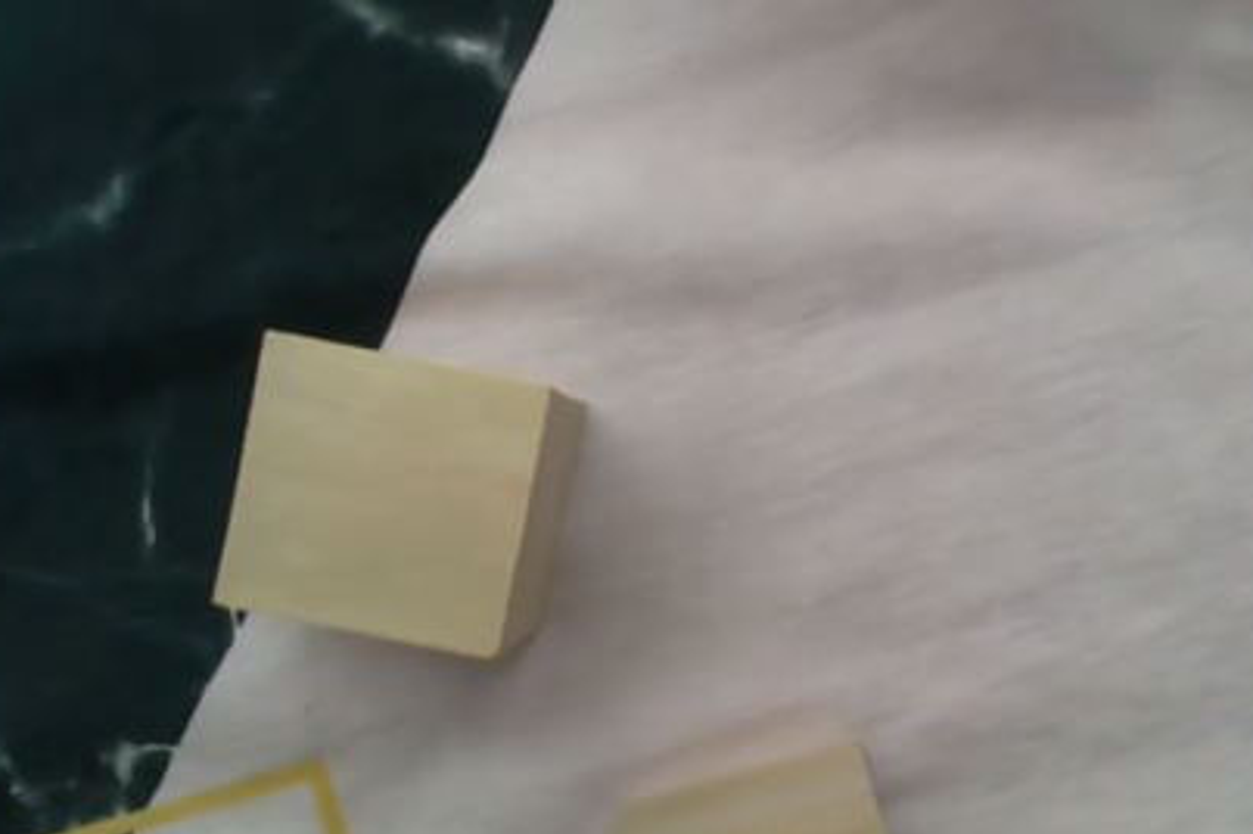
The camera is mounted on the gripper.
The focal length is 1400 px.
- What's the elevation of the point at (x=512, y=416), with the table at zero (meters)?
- 0.058 meters
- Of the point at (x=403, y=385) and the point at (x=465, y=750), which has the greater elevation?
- the point at (x=403, y=385)
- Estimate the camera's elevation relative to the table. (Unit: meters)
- 0.347 meters
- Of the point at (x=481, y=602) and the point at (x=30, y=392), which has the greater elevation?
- the point at (x=481, y=602)
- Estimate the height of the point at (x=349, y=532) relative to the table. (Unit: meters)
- 0.059 meters
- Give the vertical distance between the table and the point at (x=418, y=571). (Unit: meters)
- 0.059 meters
